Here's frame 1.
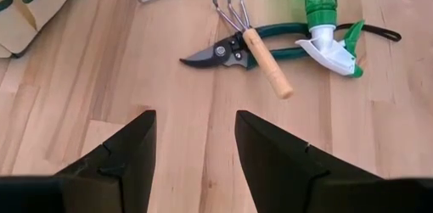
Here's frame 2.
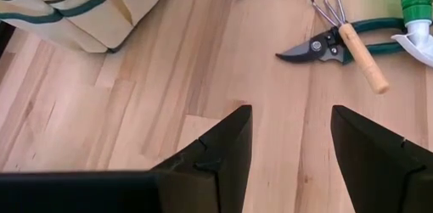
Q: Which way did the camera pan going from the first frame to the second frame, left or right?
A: Left
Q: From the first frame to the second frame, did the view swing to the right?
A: No
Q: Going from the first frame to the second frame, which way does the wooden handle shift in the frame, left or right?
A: Right
